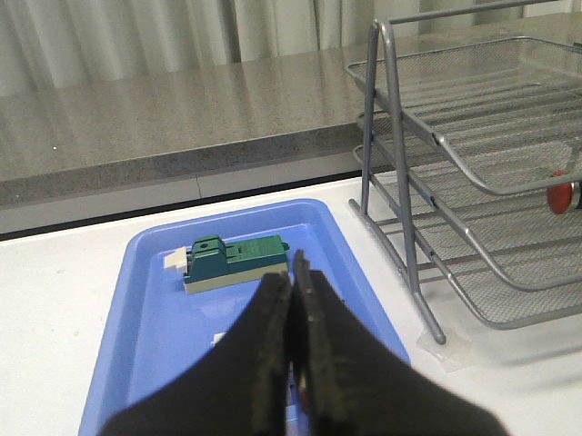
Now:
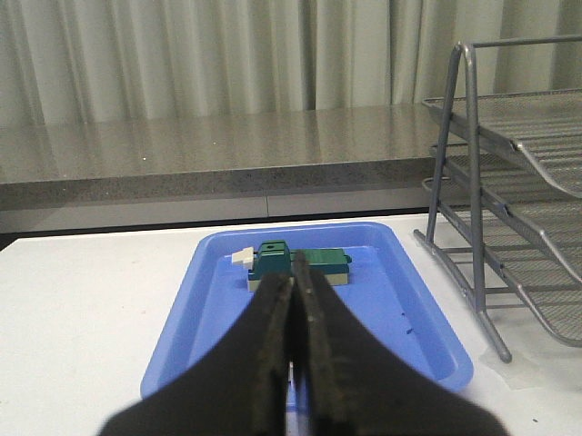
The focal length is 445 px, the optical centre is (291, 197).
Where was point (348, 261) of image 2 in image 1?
[286, 248]
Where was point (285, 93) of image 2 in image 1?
[206, 45]
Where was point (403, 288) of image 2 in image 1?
[341, 273]
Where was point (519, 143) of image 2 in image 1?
[441, 138]
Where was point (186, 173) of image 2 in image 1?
[103, 163]
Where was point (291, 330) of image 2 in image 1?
on the gripper
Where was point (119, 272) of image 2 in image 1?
[44, 286]
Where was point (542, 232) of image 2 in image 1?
[466, 230]
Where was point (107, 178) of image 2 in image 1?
[13, 179]
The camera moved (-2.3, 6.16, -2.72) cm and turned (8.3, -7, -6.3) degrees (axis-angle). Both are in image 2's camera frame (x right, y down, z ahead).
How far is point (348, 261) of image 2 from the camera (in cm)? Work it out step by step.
Match in image 1: (286, 248)
Lens distortion: small
Without the rotation = (286, 248) rotated by (-8.3, 7, 6.3) degrees = (332, 317)
Shift in y = 317 − 261 = 56 px
Pixels from centre = 317 − 197 = 120 px
Depth = (focal length × move down − pixels from centre × move ahead) / shift = (445 × 6.16 − 120 × (-2.72)) / 56 = (2741.2 − (-326.4)) / 56 = 3067.6 / 56 = 54.8 cm
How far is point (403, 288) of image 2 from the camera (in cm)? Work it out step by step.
Match in image 1: (341, 273)
Lens distortion: small
Without the rotation = (341, 273) rotated by (-8.3, 7, 6.3) degrees = (387, 352)
Shift in y = 352 − 288 = 64 px
Pixels from centre = 352 − 197 = 155 px
Depth = (focal length × move down − pixels from centre × move ahead) / shift = (445 × 6.16 − 155 × (-2.72)) / 64 = (2741.2 − (-421.6)) / 64 = 3162.8 / 64 = 49.4 cm
